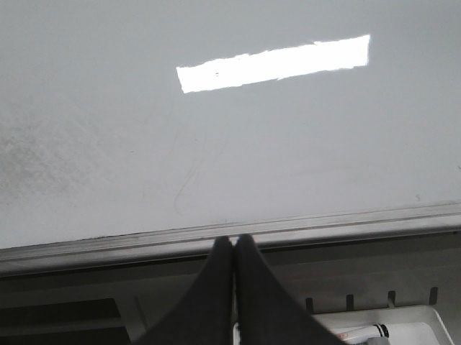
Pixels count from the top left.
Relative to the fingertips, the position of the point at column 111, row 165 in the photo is higher.
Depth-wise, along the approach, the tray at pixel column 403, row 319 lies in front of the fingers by 17.5cm.
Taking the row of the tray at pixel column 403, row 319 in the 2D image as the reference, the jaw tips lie above it.
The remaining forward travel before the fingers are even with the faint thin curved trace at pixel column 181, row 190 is 16.3cm.
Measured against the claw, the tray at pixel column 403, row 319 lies right.
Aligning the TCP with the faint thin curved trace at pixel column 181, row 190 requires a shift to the left.
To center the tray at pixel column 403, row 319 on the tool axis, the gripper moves 17.1cm to the right and 19.7cm down.
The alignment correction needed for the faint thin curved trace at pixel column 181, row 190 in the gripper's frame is 4.1cm to the left and 4.9cm down.
